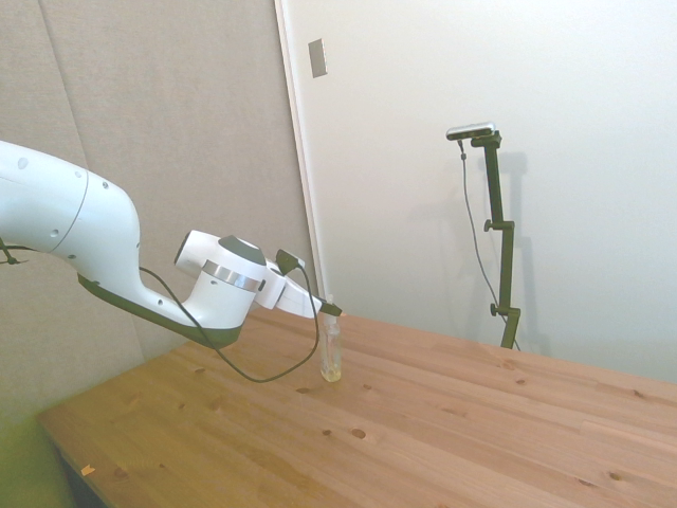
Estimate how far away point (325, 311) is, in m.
0.871
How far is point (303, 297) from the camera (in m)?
0.753
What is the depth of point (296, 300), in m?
0.750
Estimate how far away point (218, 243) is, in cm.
67.3
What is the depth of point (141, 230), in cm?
54.0
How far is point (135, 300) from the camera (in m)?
0.561
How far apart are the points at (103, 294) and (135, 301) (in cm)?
4.1
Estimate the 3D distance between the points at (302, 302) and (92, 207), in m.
0.376
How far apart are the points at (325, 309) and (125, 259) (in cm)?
43.3
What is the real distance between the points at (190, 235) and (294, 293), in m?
0.205
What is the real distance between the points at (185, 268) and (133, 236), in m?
0.201
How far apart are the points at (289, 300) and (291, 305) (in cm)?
1.0
